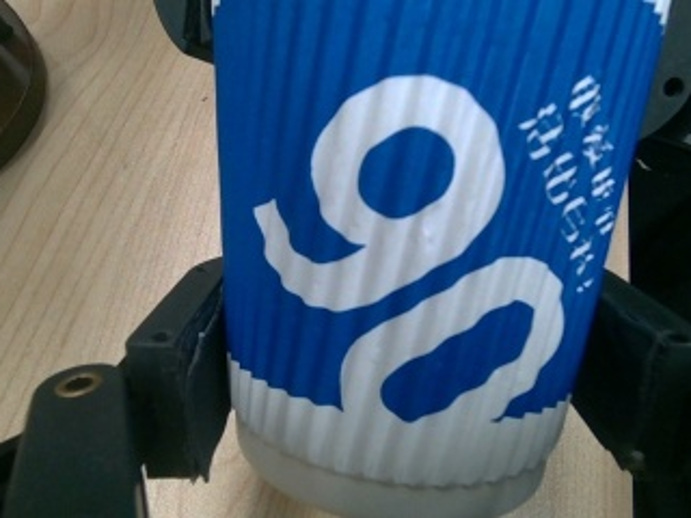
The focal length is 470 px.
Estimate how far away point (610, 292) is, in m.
0.079
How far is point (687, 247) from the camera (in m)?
0.258
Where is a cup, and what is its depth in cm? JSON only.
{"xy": [428, 121], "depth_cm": 5.0}
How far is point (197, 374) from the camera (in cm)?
6.9
